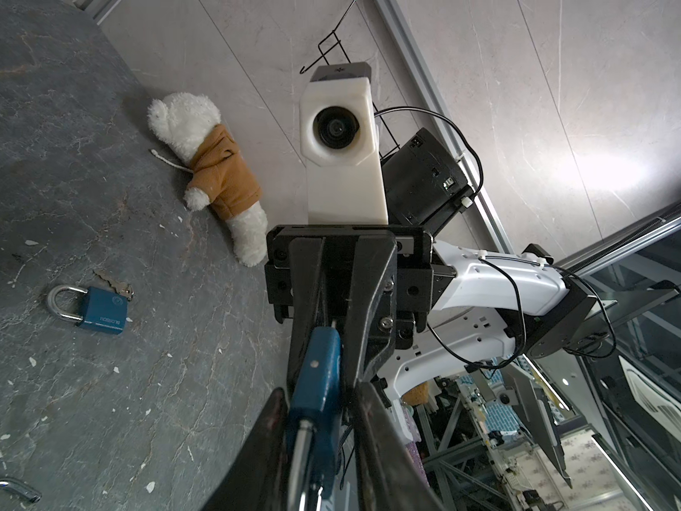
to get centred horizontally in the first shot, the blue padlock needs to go right.
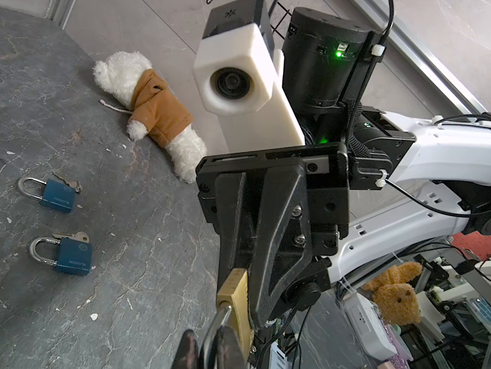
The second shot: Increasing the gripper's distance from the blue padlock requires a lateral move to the right.
